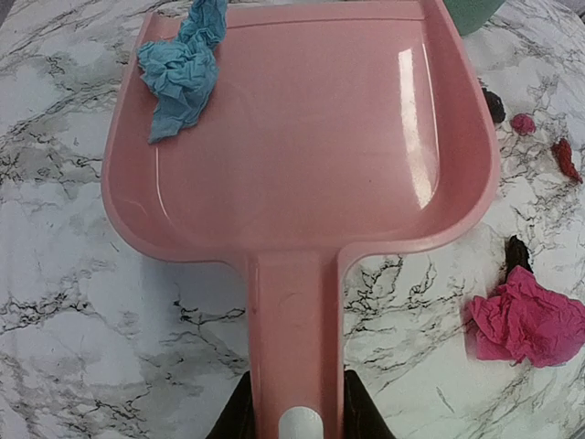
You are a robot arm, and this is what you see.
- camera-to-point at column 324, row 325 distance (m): 0.080
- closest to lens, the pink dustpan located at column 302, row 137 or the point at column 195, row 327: pink dustpan located at column 302, row 137
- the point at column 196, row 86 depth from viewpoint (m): 0.109
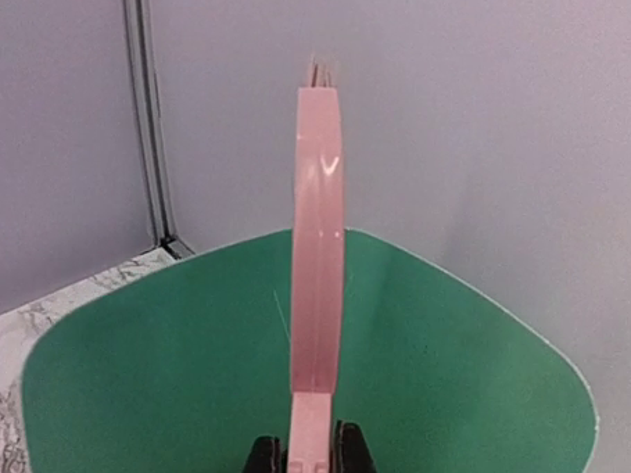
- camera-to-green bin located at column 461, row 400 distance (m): 0.253
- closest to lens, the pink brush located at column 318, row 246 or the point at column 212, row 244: pink brush located at column 318, row 246
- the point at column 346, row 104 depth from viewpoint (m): 0.380
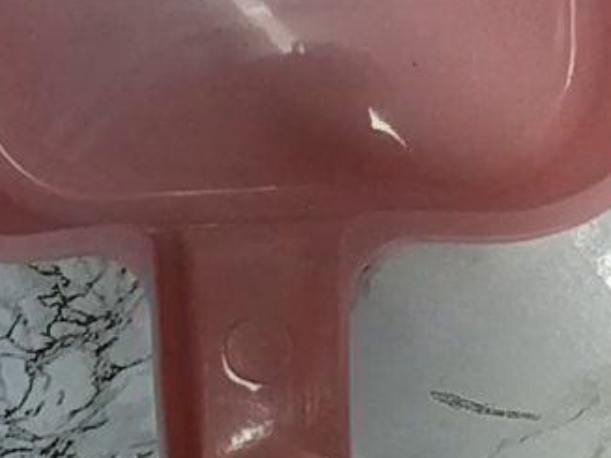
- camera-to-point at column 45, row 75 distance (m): 0.111
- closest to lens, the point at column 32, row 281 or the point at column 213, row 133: point at column 213, row 133
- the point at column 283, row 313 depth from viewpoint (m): 0.079
